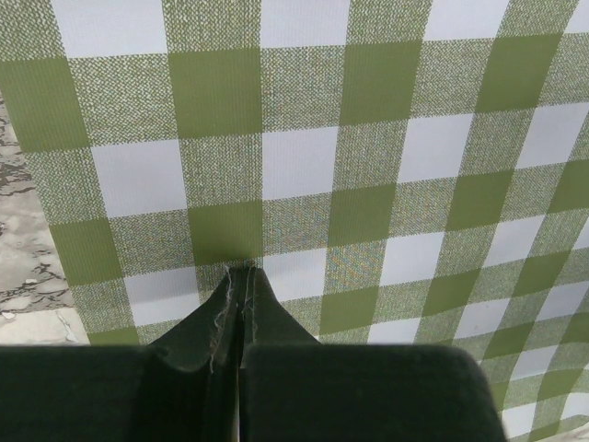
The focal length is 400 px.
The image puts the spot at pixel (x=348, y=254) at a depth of 16.0 centimetres.
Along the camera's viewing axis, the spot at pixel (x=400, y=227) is 16.0 centimetres out.
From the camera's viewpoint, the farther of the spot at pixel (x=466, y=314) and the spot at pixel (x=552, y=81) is the spot at pixel (x=466, y=314).
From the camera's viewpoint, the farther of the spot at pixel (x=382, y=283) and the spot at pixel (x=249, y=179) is the spot at pixel (x=382, y=283).
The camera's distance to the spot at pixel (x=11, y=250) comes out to 12.1 centimetres.
